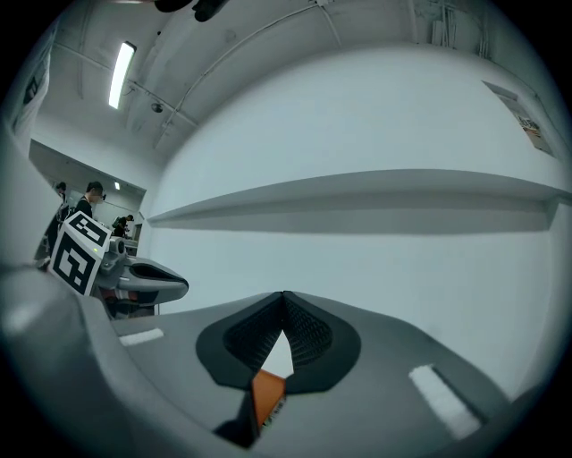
The surface at (x=401, y=148) further away than the surface at (x=301, y=190)? No
Based on this photo, what's the distance between the surface at (x=401, y=148) and the surface at (x=301, y=190) in cm? Approx. 38.2 centimeters
the depth at the surface at (x=246, y=281) in cm? Approx. 65.8 centimeters
Distance of the surface at (x=270, y=144) from camera < 80 centimeters? Yes
Please tell me the depth of the surface at (x=290, y=169) as seen from the camera. Use cm. Approx. 47.5 centimeters
Say the depth of the surface at (x=312, y=267). Use cm. Approx. 52.1 centimeters
From where this photo was taken, how far away is the surface at (x=400, y=263) in cm? Approx. 37.2 centimeters
